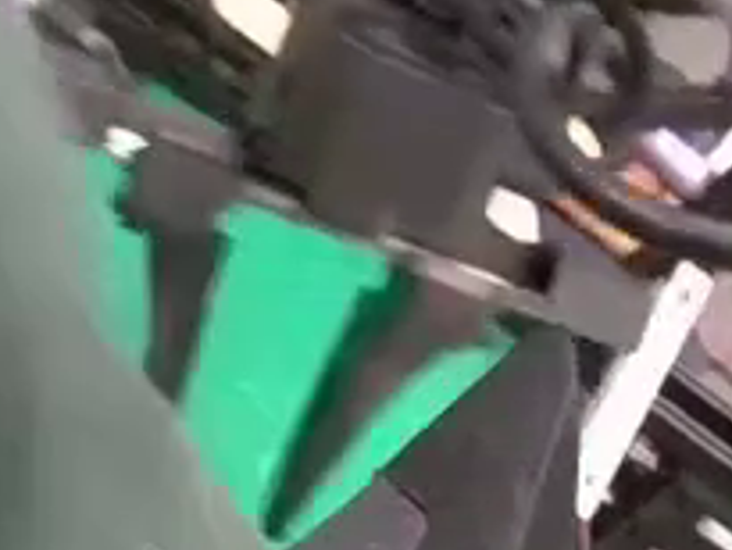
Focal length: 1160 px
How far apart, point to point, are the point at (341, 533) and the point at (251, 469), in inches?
~17.0 inches
